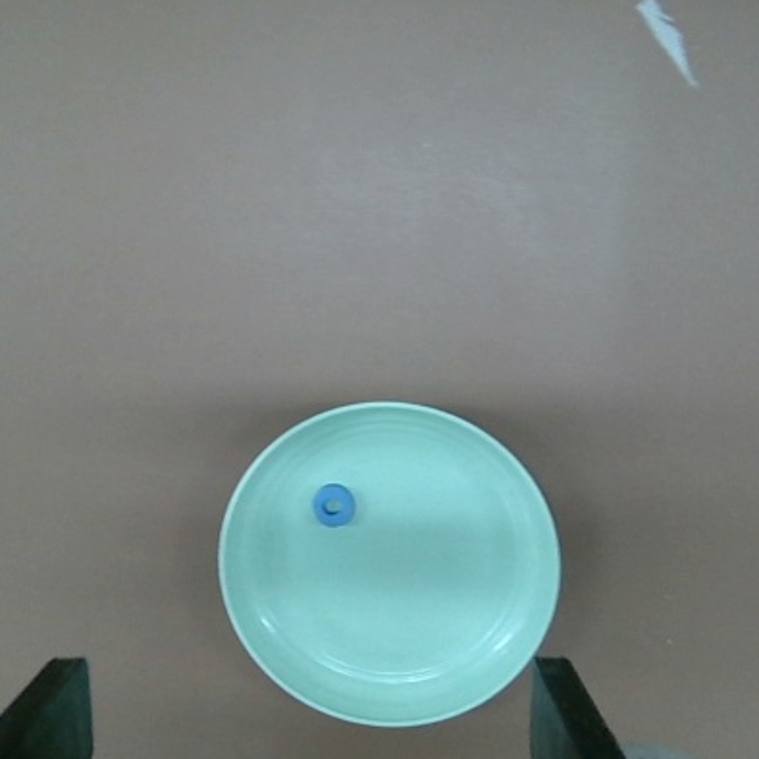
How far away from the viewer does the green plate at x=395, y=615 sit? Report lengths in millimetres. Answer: The camera is 457 mm from the green plate at x=395, y=615.
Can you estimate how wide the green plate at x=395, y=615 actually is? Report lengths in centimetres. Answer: 19.7 cm wide.
